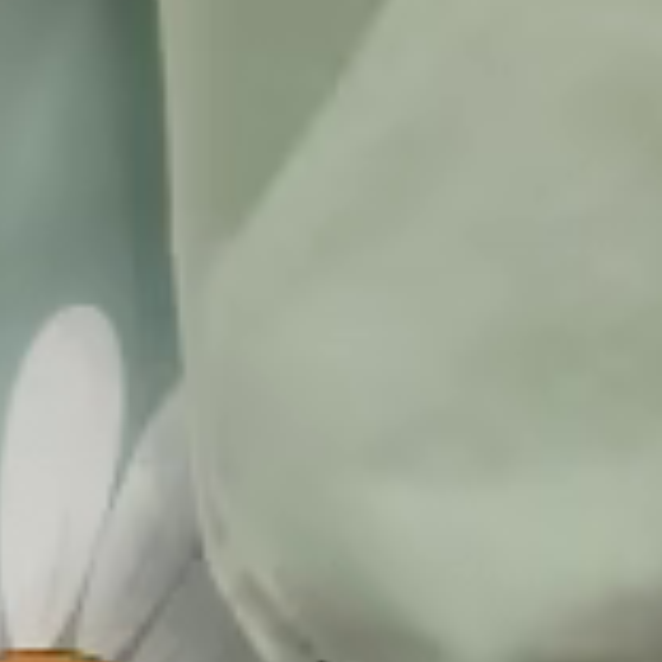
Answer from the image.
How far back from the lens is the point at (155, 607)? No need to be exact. 19 centimetres
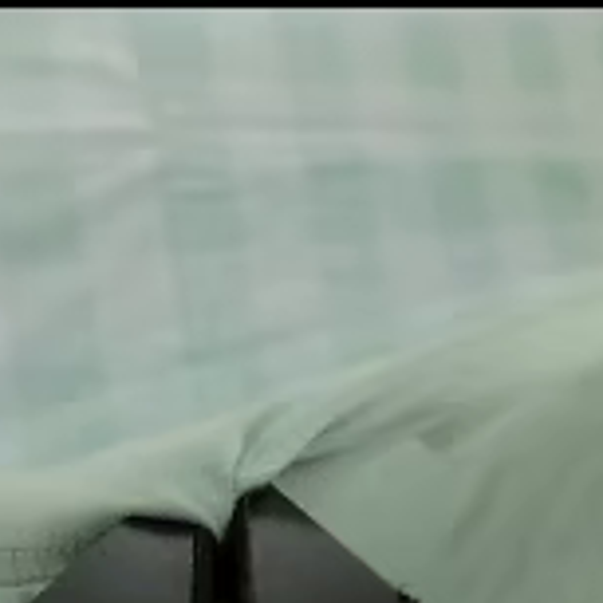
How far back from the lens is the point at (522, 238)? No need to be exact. 53 centimetres
